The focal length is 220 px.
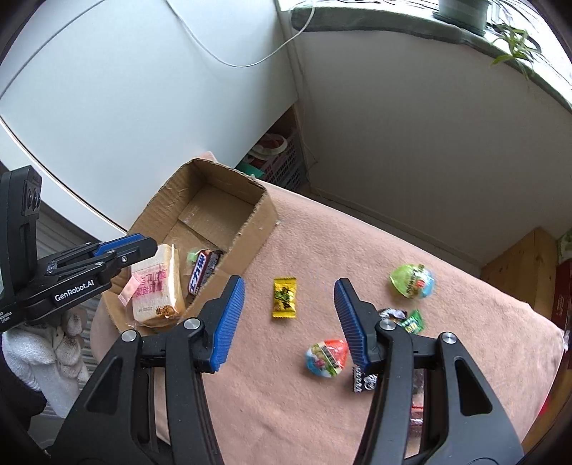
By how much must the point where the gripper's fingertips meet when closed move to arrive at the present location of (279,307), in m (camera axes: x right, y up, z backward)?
(-0.009, -0.054, -0.106)

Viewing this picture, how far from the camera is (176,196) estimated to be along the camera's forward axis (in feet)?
1.046

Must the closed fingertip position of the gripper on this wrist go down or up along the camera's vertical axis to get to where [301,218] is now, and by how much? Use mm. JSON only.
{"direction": "up", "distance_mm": 47}

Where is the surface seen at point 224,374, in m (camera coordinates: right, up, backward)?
(-0.076, -0.178, -0.214)

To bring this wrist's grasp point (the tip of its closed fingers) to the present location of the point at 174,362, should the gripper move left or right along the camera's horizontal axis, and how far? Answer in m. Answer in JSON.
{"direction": "left", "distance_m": 0.037}

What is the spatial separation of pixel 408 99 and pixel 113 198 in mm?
684

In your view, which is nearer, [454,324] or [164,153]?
[454,324]

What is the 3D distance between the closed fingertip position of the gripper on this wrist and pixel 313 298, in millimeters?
123

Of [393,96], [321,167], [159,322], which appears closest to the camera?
[159,322]

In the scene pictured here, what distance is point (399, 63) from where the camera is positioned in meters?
0.355

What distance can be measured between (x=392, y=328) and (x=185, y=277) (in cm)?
27.5

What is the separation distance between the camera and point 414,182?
66.2 cm

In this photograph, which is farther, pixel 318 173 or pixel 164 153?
pixel 318 173

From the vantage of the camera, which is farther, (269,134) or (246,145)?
(269,134)

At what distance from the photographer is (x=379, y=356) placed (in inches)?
2.45

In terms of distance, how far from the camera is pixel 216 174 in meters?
0.309

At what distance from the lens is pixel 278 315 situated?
232 mm

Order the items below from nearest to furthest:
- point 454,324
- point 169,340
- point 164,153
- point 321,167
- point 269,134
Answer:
point 169,340
point 454,324
point 164,153
point 269,134
point 321,167

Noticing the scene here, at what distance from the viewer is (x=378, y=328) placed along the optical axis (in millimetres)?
72

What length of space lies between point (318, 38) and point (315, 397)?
0.701 m

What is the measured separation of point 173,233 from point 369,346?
1.098 feet

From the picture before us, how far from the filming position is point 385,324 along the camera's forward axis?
0.073 m

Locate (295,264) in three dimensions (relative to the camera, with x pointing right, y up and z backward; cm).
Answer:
(1.1, -4.6, -26.2)

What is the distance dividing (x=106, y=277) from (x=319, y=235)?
23.2 centimetres

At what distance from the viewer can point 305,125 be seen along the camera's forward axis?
741 mm

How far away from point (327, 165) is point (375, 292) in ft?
2.395

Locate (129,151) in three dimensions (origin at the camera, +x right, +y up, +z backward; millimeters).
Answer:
(-272, 129, -294)
